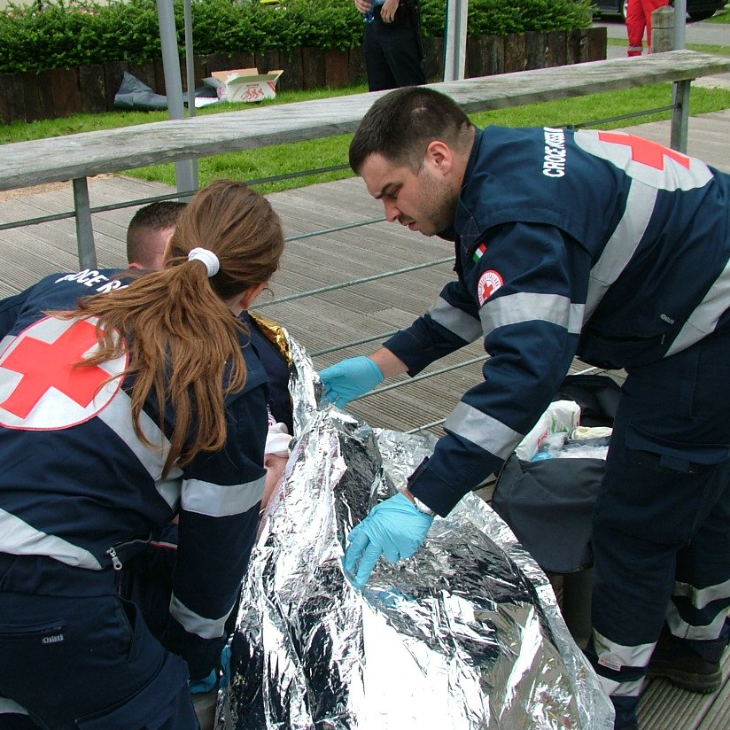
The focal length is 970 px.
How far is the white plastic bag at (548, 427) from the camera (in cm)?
275.8
